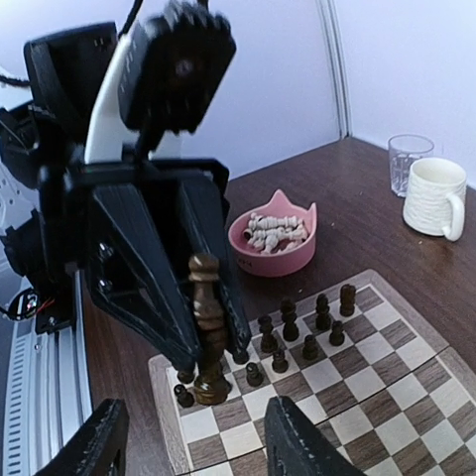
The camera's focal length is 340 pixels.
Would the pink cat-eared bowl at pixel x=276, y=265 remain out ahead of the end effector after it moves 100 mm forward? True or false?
True
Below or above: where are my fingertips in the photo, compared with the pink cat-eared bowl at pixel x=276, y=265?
Below
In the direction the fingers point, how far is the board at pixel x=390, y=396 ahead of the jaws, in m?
0.099 m
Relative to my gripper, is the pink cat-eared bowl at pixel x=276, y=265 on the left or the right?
Right
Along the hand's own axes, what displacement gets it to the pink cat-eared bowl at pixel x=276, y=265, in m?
0.108 m to the right, 0.121 m down, 0.316 m forward
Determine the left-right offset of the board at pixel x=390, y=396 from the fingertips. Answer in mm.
173 mm to the right
